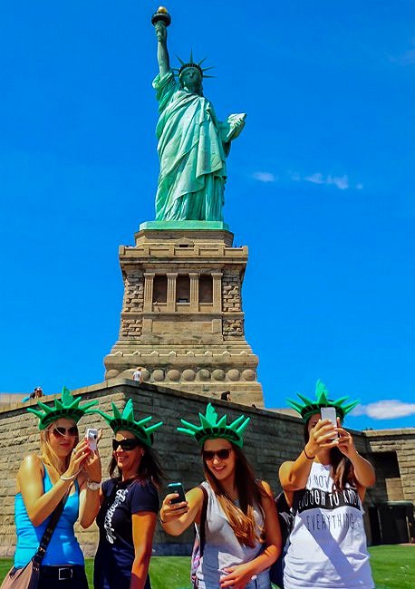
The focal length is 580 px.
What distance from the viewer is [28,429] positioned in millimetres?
15148

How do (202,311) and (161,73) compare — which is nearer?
(202,311)

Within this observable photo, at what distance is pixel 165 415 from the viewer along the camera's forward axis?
1470 cm

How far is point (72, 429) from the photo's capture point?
416cm

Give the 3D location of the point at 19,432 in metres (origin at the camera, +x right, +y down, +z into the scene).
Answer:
(-4.96, 3.65, 15.29)

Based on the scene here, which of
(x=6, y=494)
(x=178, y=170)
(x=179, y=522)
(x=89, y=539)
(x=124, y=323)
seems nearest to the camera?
(x=179, y=522)

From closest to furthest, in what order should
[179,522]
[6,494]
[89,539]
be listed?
1. [179,522]
2. [89,539]
3. [6,494]

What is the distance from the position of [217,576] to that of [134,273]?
24.9 meters

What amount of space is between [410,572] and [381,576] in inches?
34.3

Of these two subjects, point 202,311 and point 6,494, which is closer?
point 6,494

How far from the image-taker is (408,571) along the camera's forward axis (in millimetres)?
9898

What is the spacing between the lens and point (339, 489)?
3.80 m

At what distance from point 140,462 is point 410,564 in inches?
351

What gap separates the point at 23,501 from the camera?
379cm

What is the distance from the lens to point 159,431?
14.4 metres

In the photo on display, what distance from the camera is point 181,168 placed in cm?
3316

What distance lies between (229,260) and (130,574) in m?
24.6

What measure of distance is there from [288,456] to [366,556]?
14058mm

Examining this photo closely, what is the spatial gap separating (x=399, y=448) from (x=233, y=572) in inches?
701

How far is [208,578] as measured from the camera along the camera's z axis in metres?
3.61

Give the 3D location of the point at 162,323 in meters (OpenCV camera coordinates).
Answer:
(-2.08, 1.37, 26.86)

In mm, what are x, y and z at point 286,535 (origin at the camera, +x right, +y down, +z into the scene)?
(574, 1747, 4191)

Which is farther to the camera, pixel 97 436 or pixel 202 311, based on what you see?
pixel 202 311
